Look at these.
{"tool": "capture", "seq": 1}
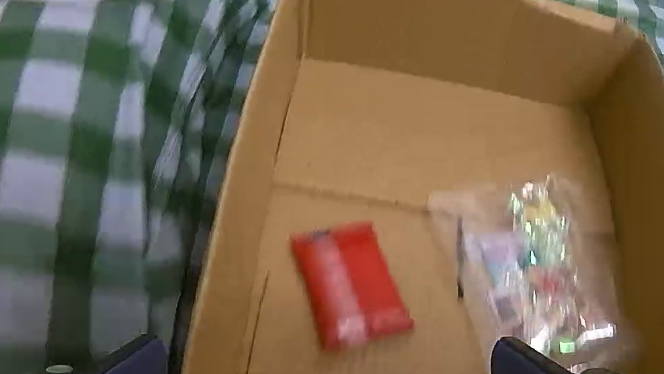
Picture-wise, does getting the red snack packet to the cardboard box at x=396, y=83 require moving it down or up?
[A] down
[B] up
[B]

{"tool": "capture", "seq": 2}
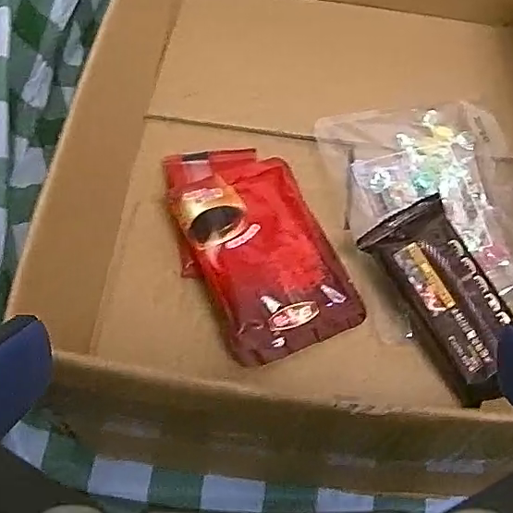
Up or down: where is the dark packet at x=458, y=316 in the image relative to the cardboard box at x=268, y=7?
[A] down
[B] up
[A]

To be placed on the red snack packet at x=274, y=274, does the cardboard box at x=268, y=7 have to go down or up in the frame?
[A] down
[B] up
[A]

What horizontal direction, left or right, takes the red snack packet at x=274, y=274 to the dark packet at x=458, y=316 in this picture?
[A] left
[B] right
[B]

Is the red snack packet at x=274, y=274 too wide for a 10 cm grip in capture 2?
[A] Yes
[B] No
[B]

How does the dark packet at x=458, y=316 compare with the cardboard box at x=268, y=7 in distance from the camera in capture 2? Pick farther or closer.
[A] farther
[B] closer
[B]

